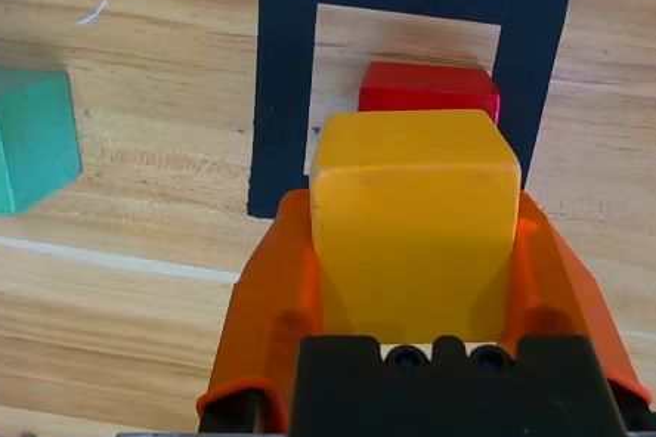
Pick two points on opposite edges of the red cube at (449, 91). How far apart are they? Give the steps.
Physical size ≈ 3.9 cm
Edges: (363, 83), (498, 97)
Apparent size = √((498 - 363)² + (97 - 83)²) = 136 px
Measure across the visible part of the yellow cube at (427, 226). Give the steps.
Physical size ≈ 4.1 cm
Edges: (312, 226), (514, 226)
Apparent size = 514 - 312 = 202 px
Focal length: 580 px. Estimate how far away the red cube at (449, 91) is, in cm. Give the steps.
Distance from the camera = focal length · physical size / apparent size = 580 · 3.9 / 136 = 16.6 cm
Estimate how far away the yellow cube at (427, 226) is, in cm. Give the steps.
Distance from the camera = focal length · physical size / apparent size = 580 · 4.1 / 202 = 11.8 cm
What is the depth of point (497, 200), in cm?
11.4
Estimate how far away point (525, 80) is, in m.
0.200
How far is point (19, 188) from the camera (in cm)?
18.7
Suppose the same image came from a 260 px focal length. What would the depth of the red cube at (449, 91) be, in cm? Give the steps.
Distance from the camera = focal length · physical size / apparent size = 260 · 3.9 / 136 = 7.5 cm
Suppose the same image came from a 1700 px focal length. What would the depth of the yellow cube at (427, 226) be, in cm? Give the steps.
Distance from the camera = focal length · physical size / apparent size = 1700 · 4.1 / 202 = 34.5 cm
